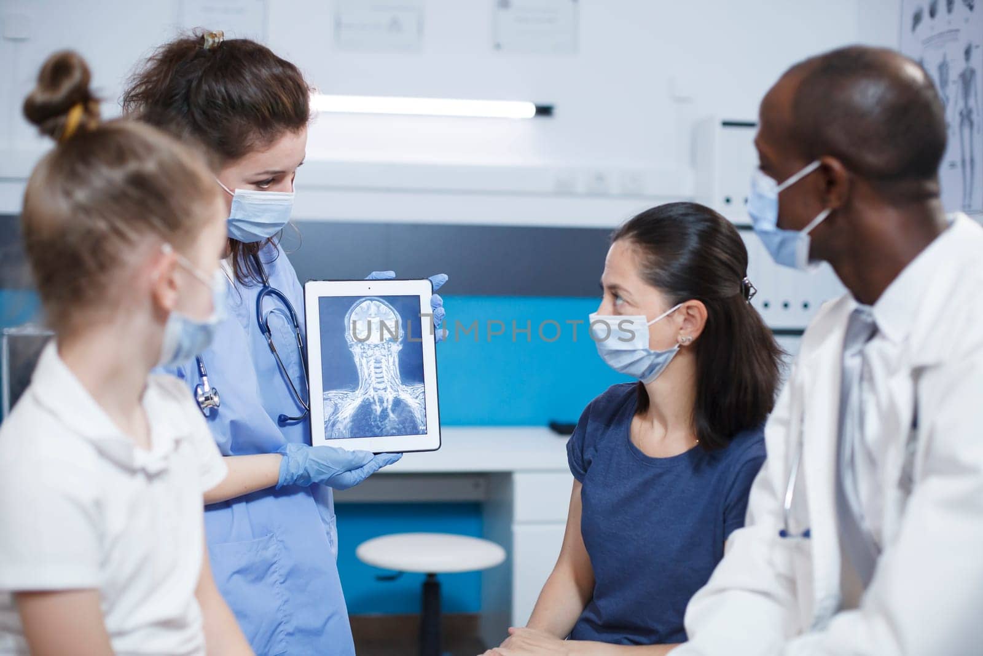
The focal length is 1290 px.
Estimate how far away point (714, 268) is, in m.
1.92
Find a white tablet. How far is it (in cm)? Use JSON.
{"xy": [373, 366], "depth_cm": 203.5}
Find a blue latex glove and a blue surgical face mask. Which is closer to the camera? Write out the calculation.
Blue latex glove: at (328, 465), depth ≈ 185.8 cm
Blue surgical face mask: at (189, 328), depth ≈ 135.1 cm
Compare the depths: 135.1 < 185.8
Closer to the camera: blue surgical face mask
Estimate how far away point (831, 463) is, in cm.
148.4
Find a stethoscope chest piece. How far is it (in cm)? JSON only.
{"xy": [206, 391], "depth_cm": 173.2}
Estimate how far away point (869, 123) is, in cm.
141.3
